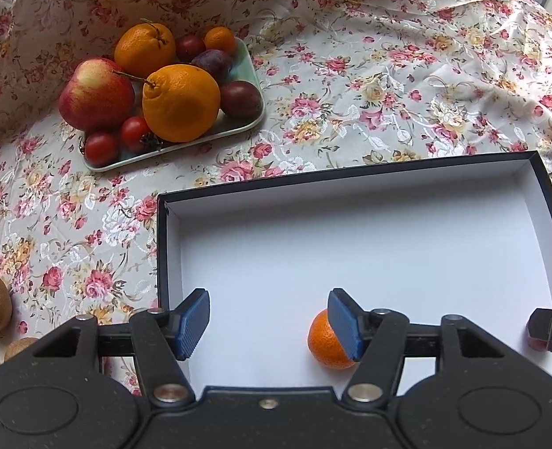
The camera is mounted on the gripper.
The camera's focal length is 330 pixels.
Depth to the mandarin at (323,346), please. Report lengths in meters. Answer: Maybe 0.196 meters.
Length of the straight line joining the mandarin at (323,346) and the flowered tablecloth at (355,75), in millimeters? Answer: The distance is about 272 millimeters.
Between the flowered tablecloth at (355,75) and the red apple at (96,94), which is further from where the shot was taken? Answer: Looks like the flowered tablecloth.
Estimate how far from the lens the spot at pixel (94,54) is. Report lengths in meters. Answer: 0.309 meters from the camera.
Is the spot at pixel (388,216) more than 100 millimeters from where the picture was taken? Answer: yes
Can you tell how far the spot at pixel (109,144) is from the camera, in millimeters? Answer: 277 millimeters, roughly.
